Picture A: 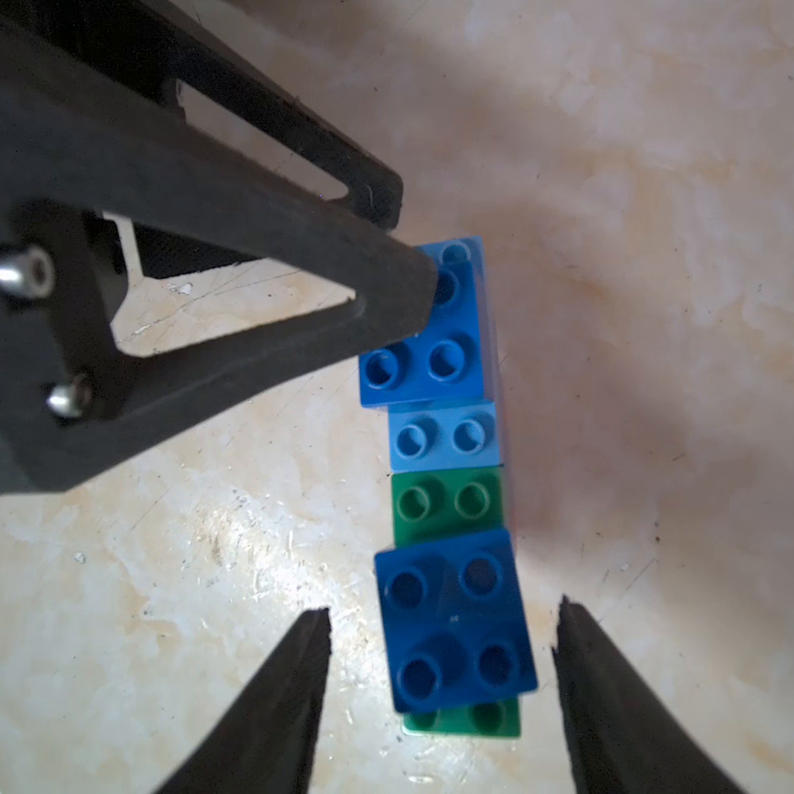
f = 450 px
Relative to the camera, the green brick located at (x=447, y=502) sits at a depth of 11.1 cm.
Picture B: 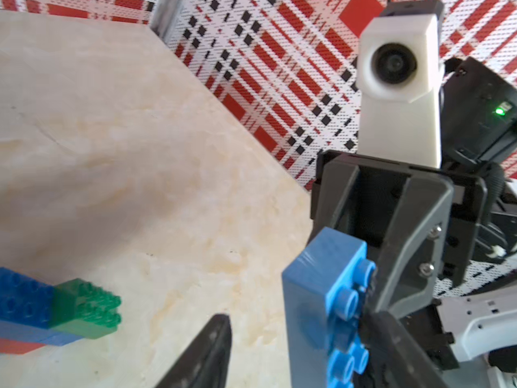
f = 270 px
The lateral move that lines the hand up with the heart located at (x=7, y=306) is 19.3 cm to the left.
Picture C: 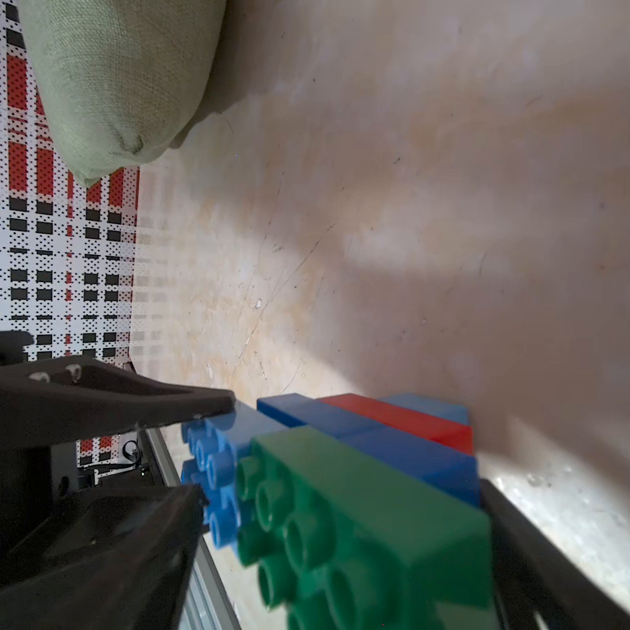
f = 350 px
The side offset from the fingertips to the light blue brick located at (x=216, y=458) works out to 3.3 cm to the left.
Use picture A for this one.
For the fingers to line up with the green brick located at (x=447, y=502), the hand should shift 0.2 cm to the right.
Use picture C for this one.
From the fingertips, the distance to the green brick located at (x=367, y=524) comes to 4.0 cm.
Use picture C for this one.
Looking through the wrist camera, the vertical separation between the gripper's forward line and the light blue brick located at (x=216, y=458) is 0.8 cm up.
